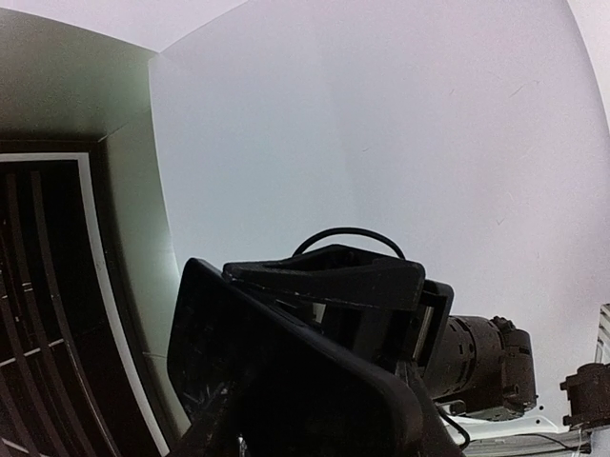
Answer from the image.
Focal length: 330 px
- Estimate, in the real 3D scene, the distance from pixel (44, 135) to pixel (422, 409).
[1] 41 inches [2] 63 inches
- [2]
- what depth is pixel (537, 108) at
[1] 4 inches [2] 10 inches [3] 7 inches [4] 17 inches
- [4]
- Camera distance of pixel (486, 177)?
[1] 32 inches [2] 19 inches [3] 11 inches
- [2]
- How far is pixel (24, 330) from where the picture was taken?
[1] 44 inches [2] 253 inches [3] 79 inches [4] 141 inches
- [1]
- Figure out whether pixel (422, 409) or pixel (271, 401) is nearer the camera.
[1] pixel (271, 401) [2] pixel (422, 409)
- [2]
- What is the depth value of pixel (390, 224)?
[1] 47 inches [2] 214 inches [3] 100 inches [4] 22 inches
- [4]
